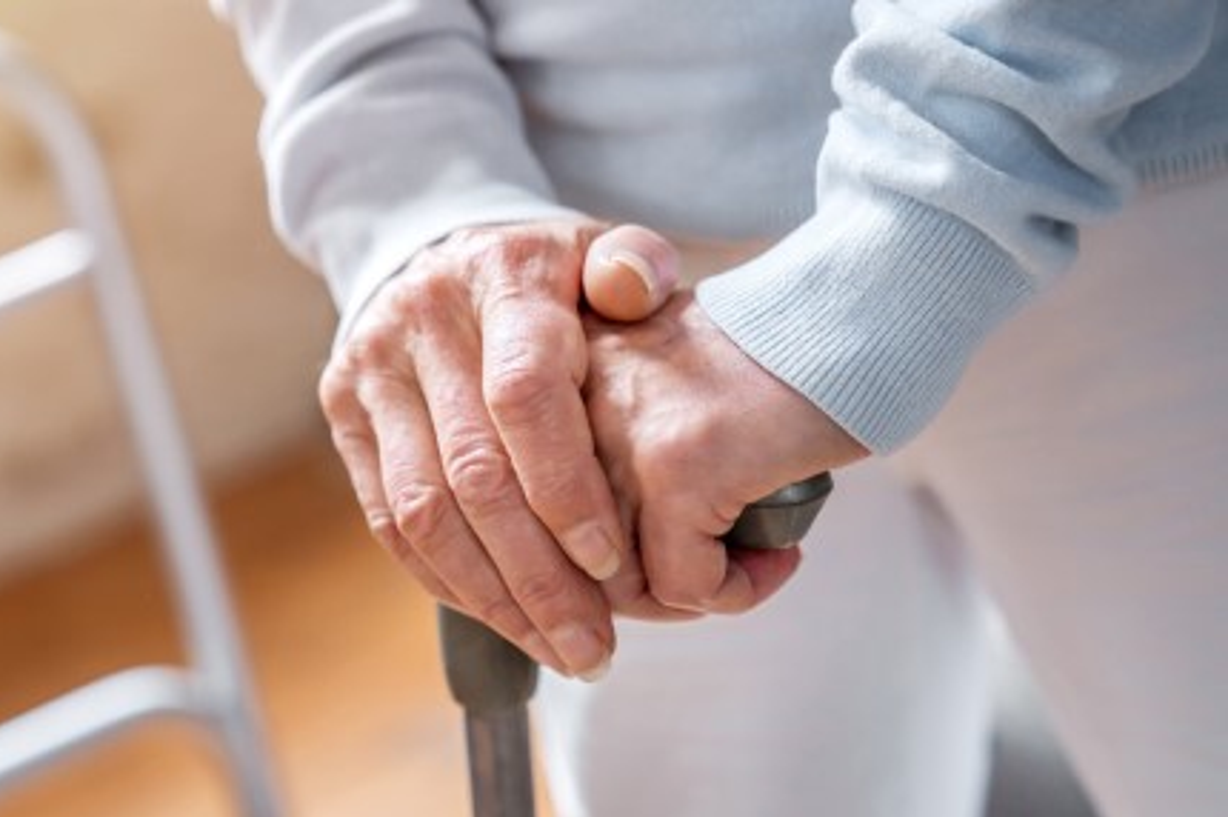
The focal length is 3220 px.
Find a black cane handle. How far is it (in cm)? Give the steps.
Pixel: (518, 675)
Edge pixels: (446, 681), (829, 492)
Span in pixels = √((829 − 446)² + (681 − 492)²) = 427 px
True span ≈ 11.0 cm
Distance = focal length × true span ÷ span in pixels = 3220 × 11.0 ÷ 427 = 83.0 cm
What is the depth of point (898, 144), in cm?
79.3
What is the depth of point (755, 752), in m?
0.97
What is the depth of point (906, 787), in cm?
99.8
